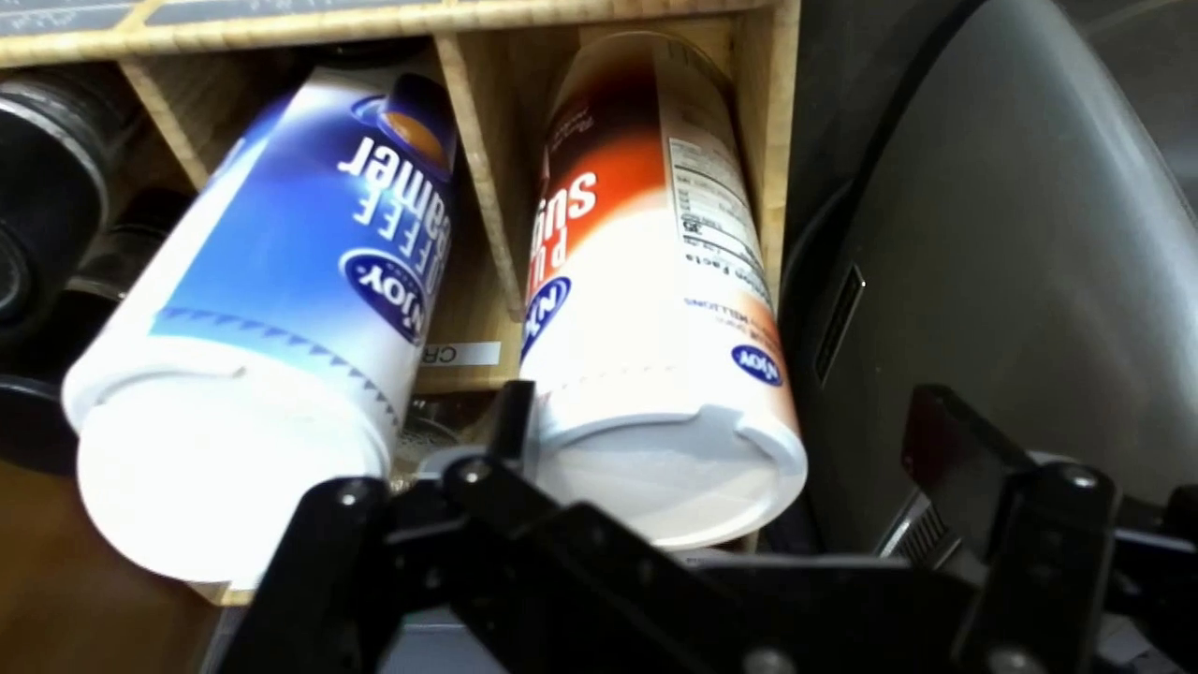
Measured side to side, is the red-and-white sugar canister near x=655, y=235 larger than 10 centimetres? Yes or no? -> No.
How far back from the lens is the blue-and-white creamer canister near x=291, y=235? Say it as you would aloud. -> Eighteen centimetres.
